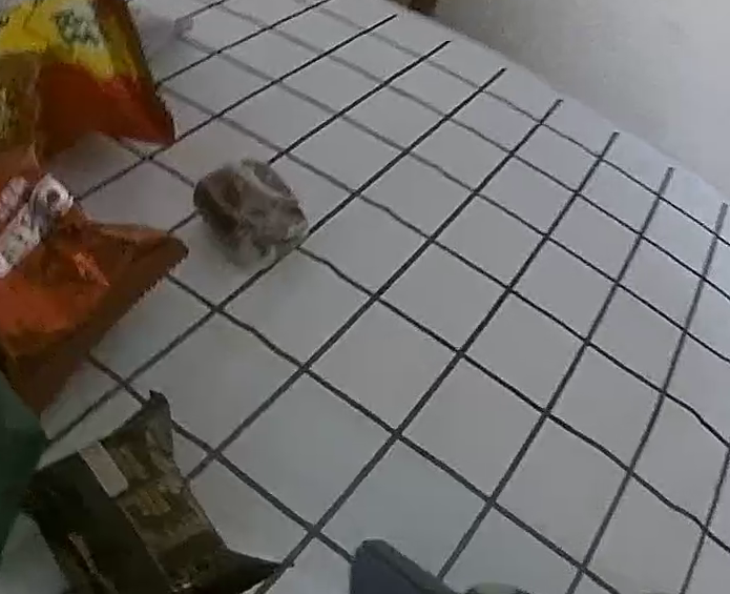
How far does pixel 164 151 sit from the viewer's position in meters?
0.325

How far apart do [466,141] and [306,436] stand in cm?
20.2

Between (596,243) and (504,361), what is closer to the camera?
(504,361)

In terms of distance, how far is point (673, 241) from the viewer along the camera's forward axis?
0.380 meters

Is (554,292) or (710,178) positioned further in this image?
(710,178)

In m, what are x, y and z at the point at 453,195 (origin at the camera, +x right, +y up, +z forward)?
(0.041, 0.046, 0.353)

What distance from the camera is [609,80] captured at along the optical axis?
1.048 meters

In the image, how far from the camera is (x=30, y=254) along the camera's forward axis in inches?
8.31

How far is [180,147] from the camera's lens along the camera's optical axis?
12.94 inches

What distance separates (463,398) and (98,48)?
0.186m

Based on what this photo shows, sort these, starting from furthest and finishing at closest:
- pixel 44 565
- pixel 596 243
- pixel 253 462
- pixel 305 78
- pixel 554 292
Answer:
pixel 305 78 > pixel 596 243 > pixel 554 292 > pixel 253 462 > pixel 44 565

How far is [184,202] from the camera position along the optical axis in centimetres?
30.5

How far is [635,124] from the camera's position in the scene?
106.4cm

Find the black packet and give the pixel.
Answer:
(144, 528)

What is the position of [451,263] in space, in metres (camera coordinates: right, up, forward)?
(0.035, 0.014, 0.318)

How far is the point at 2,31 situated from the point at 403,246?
178mm

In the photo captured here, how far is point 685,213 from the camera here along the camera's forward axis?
402 mm

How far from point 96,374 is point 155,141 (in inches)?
4.11
